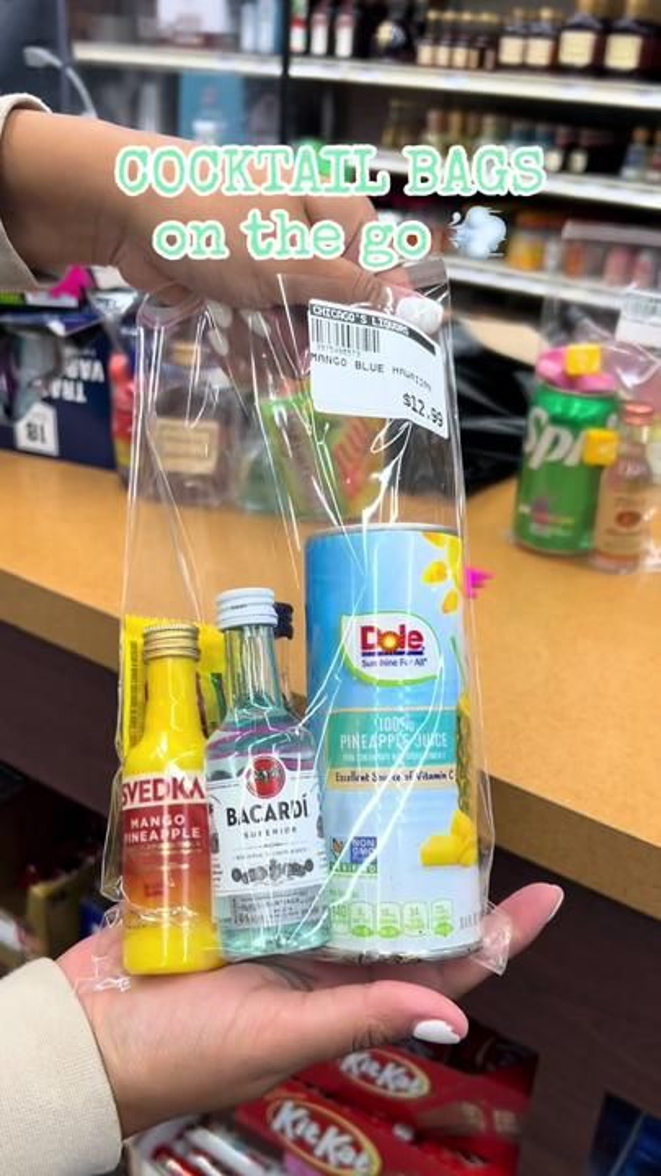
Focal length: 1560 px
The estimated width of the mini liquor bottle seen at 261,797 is 3.3cm.
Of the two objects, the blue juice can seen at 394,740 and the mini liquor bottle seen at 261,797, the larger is the blue juice can.
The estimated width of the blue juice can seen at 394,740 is 4.8cm.
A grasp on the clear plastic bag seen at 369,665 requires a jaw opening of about 11.5cm.
